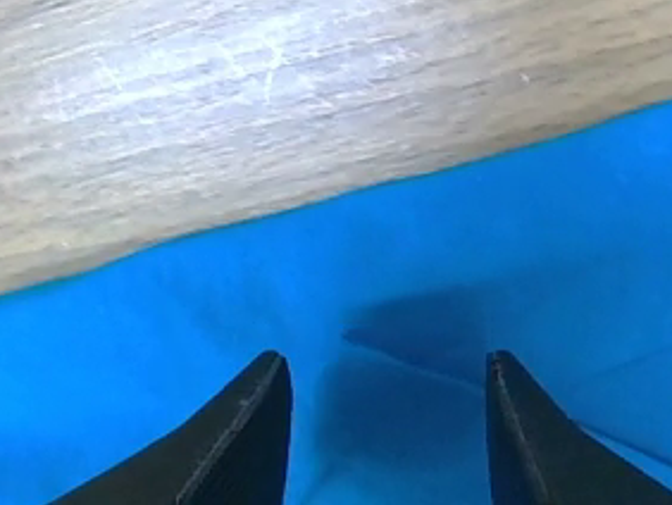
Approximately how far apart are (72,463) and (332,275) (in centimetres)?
6.9

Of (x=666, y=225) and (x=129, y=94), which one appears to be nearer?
(x=666, y=225)

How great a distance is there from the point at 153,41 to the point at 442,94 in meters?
0.05

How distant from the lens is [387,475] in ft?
0.57

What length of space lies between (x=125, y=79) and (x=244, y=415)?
0.256 feet

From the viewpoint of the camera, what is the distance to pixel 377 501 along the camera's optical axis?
17.5cm

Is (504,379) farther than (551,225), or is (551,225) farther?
(551,225)

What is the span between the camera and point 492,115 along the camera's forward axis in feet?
0.51

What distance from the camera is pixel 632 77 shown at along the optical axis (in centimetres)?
14.6

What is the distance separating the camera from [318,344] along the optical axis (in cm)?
17.1

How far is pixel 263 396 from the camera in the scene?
0.13m

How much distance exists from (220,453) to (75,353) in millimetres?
89

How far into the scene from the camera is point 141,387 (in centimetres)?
18.3

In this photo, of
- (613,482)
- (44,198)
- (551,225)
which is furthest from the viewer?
(44,198)

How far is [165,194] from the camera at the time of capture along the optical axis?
0.572 feet

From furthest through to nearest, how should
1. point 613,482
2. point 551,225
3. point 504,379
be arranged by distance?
point 551,225, point 504,379, point 613,482

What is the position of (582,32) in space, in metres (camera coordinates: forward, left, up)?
(0.147, -0.039, 0.035)

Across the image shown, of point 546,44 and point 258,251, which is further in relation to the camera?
point 258,251

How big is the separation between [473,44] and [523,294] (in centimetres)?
4.3

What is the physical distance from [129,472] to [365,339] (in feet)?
0.24

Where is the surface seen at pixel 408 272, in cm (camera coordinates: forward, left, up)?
(16.3, -1.3, -0.4)

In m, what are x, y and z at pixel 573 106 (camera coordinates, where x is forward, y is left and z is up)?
(0.150, -0.039, 0.024)

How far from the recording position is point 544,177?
0.15 metres
